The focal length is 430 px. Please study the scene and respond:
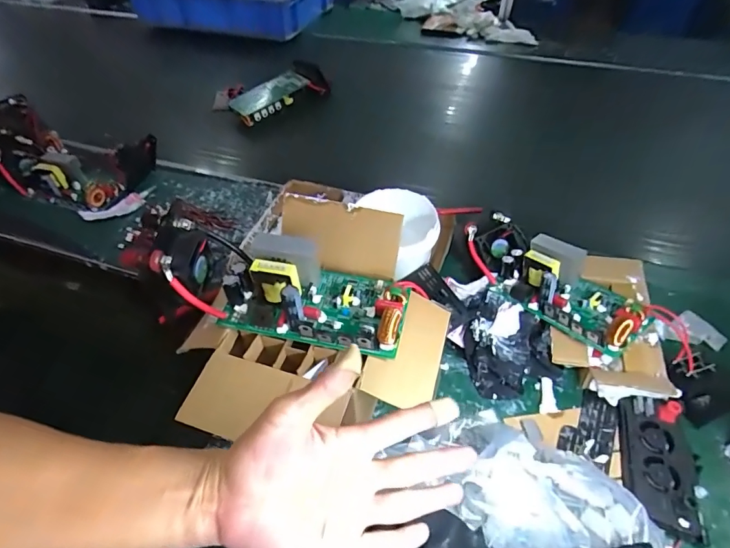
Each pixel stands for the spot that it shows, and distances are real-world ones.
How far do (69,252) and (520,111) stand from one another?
1264 millimetres

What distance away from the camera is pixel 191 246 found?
440 mm

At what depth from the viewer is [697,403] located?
50.8cm

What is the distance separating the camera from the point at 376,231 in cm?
48.0

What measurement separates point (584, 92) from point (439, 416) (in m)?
1.235

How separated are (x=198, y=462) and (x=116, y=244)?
1.993 ft

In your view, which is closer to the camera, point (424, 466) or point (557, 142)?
point (424, 466)

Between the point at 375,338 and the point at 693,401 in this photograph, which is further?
the point at 693,401

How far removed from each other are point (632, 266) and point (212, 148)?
1.717 m

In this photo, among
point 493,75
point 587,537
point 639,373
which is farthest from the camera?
point 493,75

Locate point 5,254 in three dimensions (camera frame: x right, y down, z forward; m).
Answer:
(-0.918, -0.049, 1.104)

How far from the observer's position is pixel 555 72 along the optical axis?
48.65 inches

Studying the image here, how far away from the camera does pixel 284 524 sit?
26.3cm

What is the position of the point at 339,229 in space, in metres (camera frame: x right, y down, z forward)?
(-0.029, -0.051, 0.495)

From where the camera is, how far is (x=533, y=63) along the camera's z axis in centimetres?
123.4

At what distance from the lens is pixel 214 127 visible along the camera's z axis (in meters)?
1.787

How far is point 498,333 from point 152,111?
1927 mm

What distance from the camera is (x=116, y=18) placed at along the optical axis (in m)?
1.844

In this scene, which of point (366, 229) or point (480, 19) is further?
point (480, 19)

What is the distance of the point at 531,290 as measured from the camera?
590 mm

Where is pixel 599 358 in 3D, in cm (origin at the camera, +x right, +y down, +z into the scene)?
(29.0, 10.4, 53.7)

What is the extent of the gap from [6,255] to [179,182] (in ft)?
1.951

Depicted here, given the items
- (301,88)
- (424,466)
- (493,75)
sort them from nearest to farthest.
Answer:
(424,466), (301,88), (493,75)
